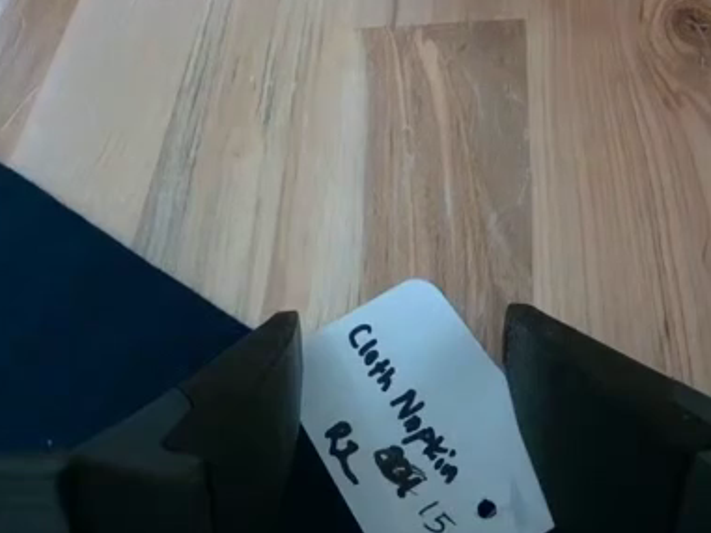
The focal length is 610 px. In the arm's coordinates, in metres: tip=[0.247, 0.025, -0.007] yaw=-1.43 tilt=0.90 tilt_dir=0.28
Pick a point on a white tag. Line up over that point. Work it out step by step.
White tag: at (422, 420)
Where the gripper would land: (401, 340)
Gap right in the image ≈ 0.003 m
Gap up in the image ≈ -0.016 m
Image right, in the arm's axes = (cos(yaw), sin(yaw)) = (cos(-1.43), sin(-1.43)) = (0.140, -0.990)
Image up, in the arm's axes = (-sin(yaw), cos(yaw)) = (0.990, 0.140)
Move = gap right * image right + gap up * image up = 0.003 * (0.140, -0.990) + (-0.016) * (0.990, 0.140) = (-0.015, -0.005) m
New position = tip + move = (0.247, 0.025) + (-0.015, -0.005) = (0.232, 0.020) m
Length of the move = sqrt((-0.015)^2 + (-0.005)^2) = 0.016 m
Lined up before the move (within 0.02 m)? 0.016 < 0.02, so yes
